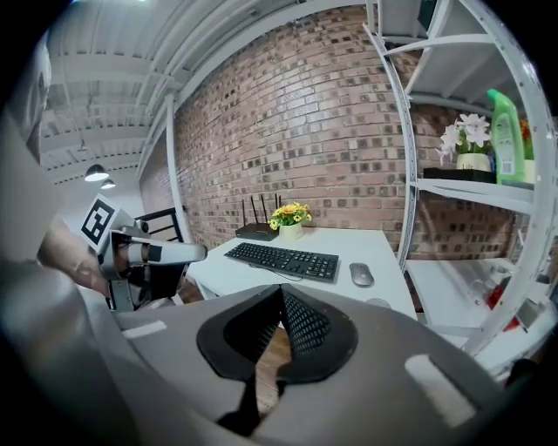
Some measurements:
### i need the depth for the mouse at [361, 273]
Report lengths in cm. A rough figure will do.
About 32 cm.

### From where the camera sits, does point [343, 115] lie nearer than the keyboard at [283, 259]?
No.

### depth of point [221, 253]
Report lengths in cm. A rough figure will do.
About 59 cm.

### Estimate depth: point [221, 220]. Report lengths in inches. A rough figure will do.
About 49 in.

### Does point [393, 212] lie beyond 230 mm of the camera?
Yes.

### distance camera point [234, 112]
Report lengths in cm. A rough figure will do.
About 84 cm.

